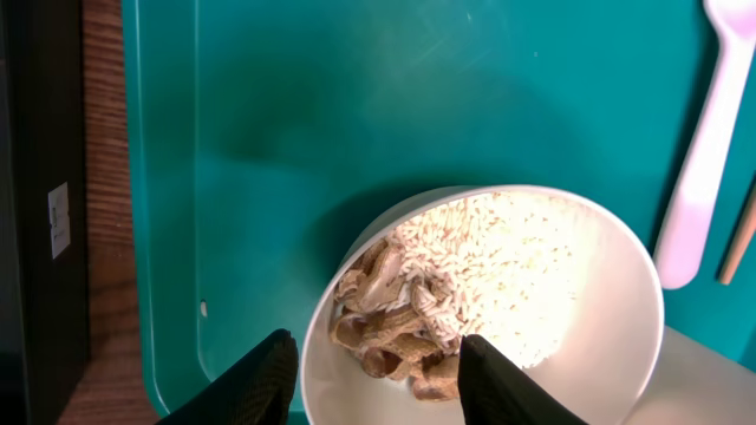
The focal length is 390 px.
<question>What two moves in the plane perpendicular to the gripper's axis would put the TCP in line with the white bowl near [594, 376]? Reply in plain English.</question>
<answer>In gripper coordinates, pointing the fingers straight at the white bowl near [594, 376] calls for a shift of 8.2 cm to the right and 4.5 cm down.</answer>
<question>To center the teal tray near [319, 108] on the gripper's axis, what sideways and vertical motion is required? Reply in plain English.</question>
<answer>Needs 2.0 cm to the left and 4.6 cm up to point at the teal tray.</answer>
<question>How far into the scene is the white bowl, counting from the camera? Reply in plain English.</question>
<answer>14.3 cm, roughly.</answer>
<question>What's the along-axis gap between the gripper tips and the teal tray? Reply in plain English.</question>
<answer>6.8 cm.</answer>
